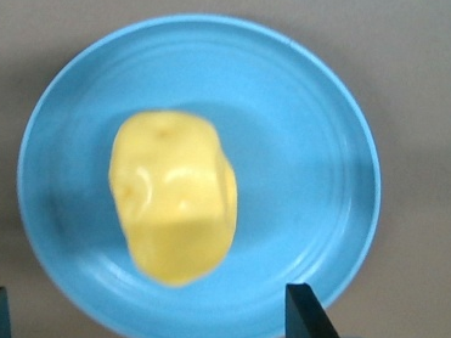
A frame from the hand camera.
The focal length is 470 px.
### If a hand at the photo's centre retreats from the blue plate at (310,150), does it go right or left?
left

### If you stood behind the camera looking the way it points, which hand would be on the side of the blue plate at (310,150): left or right?
right

